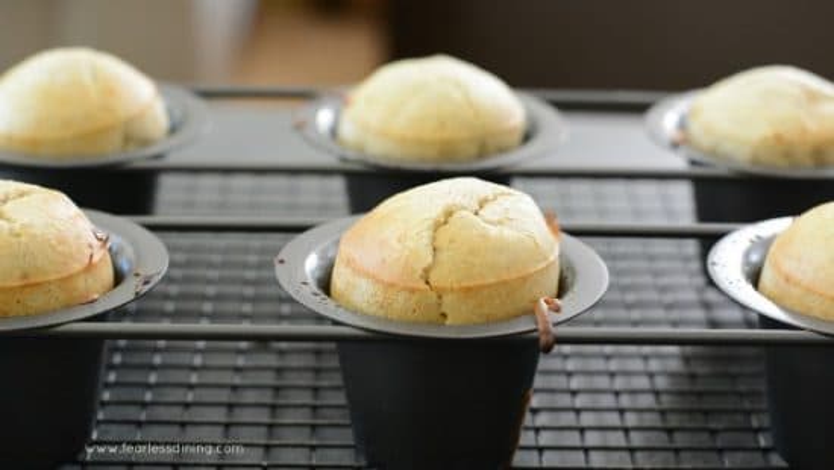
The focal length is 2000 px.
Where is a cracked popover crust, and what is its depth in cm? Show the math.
Location: (449, 256)
Edges: (334, 266), (558, 244)
Size in the image = sqrt((558 - 334)^2 + (266 - 244)^2) = 225 px
Physical size: about 6.7 cm
Depth = focal length * physical size / size in the image = 2000 * 6.7 / 225 = 59.6 cm
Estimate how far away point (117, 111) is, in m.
0.718
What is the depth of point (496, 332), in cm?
56.8
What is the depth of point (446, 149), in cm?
71.7
